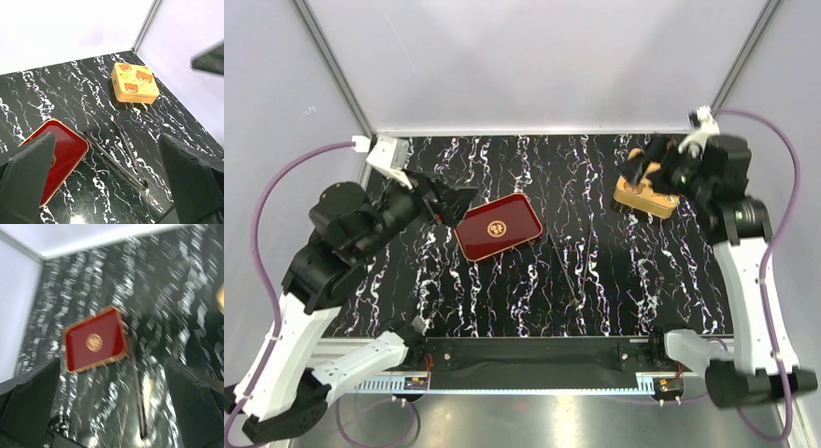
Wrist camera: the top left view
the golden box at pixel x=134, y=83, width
197 mm
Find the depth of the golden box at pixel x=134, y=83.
774 mm
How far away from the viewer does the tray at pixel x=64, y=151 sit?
574 mm
